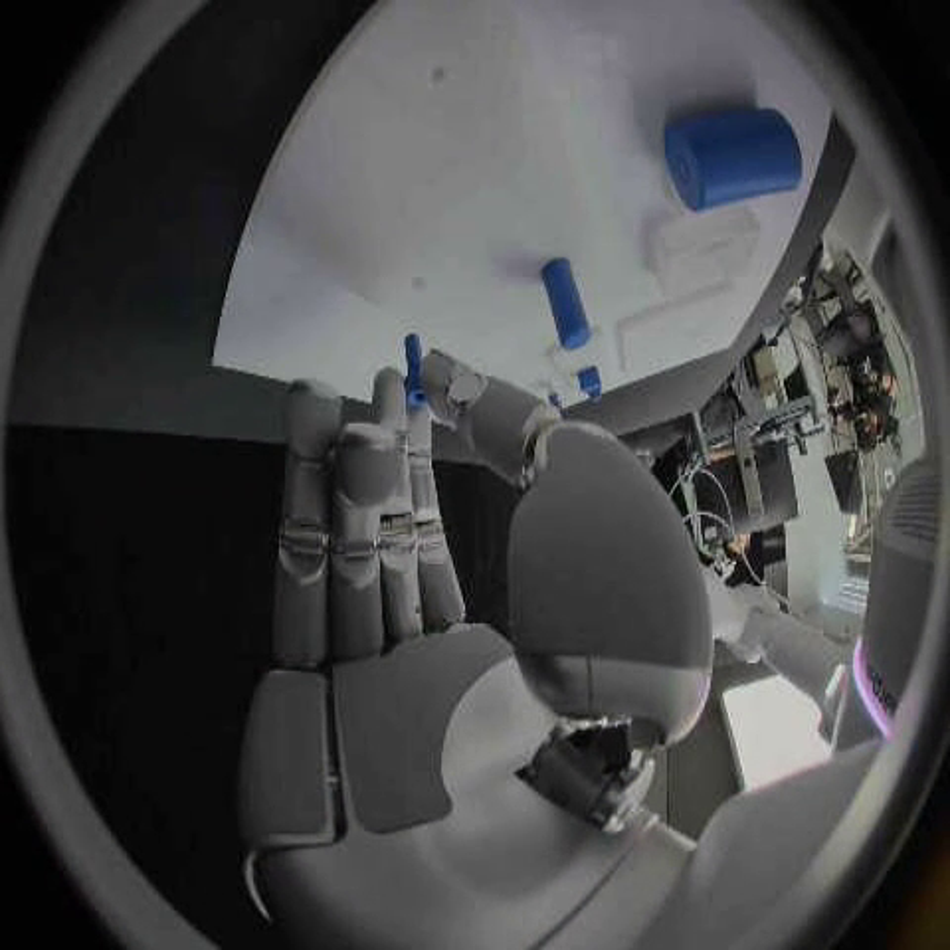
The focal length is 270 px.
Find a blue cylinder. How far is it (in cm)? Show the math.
Position in the image: (565, 301)
Endpoints: (552, 260), (578, 347)
Apparent size = sqrt((578 - 552)^2 + (347 - 260)^2) = 91 px
Real size ≈ 4.5 cm
Distance from the camera = focal length * real size / apparent size = 270 * 4.5 / 91 = 13.4 cm
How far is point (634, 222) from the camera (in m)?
0.104
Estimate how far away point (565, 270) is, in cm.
12.6
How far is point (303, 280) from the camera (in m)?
0.106
